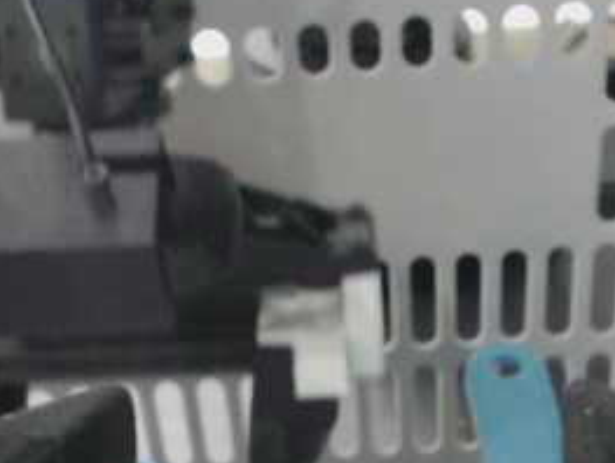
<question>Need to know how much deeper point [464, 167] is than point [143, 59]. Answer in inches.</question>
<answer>Approximately 5.1 in.</answer>
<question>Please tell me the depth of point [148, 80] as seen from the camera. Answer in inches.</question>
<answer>Approximately 13.7 in.</answer>
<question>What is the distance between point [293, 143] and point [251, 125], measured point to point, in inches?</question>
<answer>Approximately 0.6 in.</answer>
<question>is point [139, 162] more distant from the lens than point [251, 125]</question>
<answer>No.</answer>
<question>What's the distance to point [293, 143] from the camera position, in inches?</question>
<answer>Approximately 18.5 in.</answer>
